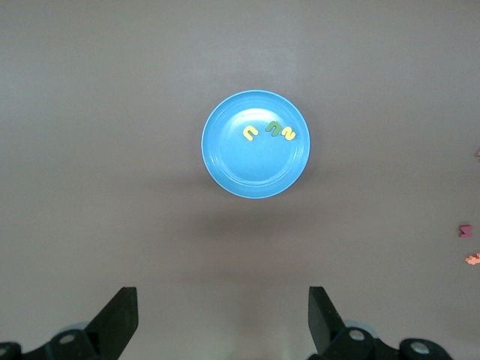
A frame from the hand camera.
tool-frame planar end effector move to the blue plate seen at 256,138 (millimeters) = right 35 / up 112
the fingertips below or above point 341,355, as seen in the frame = above
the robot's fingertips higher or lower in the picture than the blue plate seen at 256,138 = lower
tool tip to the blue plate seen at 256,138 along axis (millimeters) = 393
